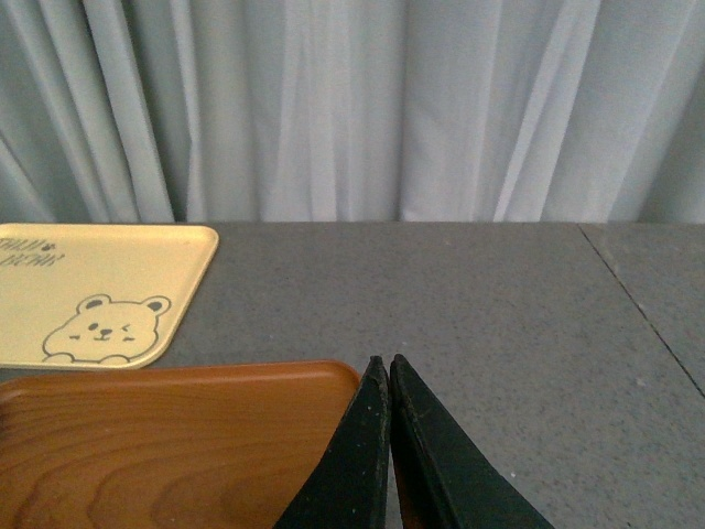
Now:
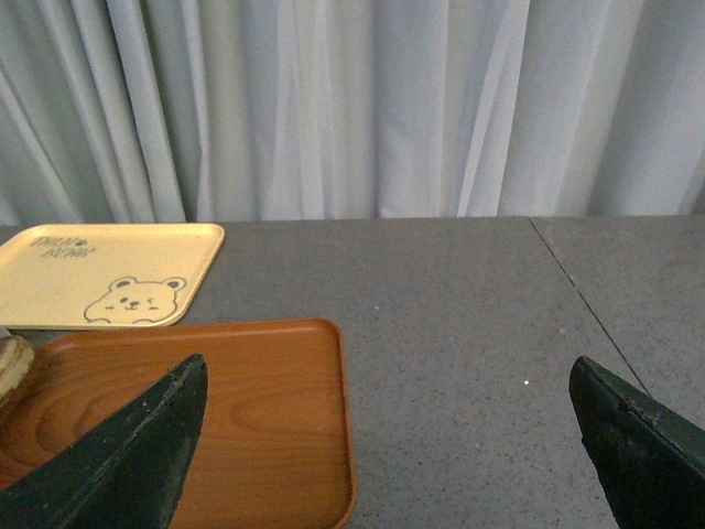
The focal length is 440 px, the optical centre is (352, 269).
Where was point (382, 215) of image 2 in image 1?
[405, 217]
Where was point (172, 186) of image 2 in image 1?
[157, 181]
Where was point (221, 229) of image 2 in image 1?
[215, 233]
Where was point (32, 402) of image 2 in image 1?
out of view
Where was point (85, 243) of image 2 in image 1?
[53, 247]
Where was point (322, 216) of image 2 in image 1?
[334, 217]
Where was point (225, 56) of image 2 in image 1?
[218, 22]
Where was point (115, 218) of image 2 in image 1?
[90, 215]
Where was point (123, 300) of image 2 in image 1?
[93, 327]
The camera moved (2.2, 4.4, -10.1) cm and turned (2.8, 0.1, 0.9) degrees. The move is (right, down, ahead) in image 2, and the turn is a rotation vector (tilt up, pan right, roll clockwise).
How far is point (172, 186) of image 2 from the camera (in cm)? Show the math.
Match in image 1: (157, 181)
Lens distortion: small
With the camera's turn undone = (157, 181) rotated by (-2.8, -0.1, -0.9) degrees = (157, 206)
Shift in y = 206 - 186 = 20 px
Pixels from centre = 206 - 269 = -63 px
Depth = (focal length × move down - pixels from centre × move ahead) / shift = (440 × 4.4 - (-63) × (-10.1)) / 20 = (1936 - 636.3) / 20 = 1299.7 / 20 = 65.0 cm
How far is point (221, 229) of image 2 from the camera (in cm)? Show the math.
Match in image 1: (215, 233)
Lens distortion: small
With the camera's turn undone = (215, 233) rotated by (-2.8, -0.1, -0.9) degrees = (214, 257)
Shift in y = 257 - 229 = 28 px
Pixels from centre = 257 - 269 = -12 px
Depth = (focal length × move down - pixels from centre × move ahead) / shift = (440 × 4.4 - (-12) × (-10.1)) / 28 = (1936 - 121.2) / 28 = 1814.8 / 28 = 64.8 cm
